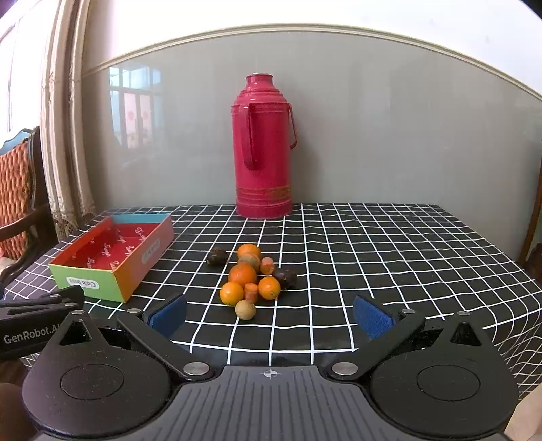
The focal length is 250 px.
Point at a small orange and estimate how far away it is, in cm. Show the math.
Location: (268, 287)
Opposite edges: (269, 276), (269, 299)
Apparent size = 299 − 276 = 23 px
True size ≈ 3.1 cm
Distance from the camera = focal length × true size / apparent size = 250 × 3.1 / 23 = 33.7 cm
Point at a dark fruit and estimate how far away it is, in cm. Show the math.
Location: (217, 256)
Opposite edges: (206, 256), (227, 256)
Apparent size = 227 − 206 = 21 px
True size ≈ 3.6 cm
Distance from the camera = focal length × true size / apparent size = 250 × 3.6 / 21 = 42.9 cm
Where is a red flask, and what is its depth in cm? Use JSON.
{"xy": [260, 111], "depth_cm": 51.3}
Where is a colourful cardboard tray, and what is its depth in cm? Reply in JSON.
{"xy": [111, 257], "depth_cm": 43.7}
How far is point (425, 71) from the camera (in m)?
0.550
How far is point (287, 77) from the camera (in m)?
0.608
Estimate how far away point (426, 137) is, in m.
0.634
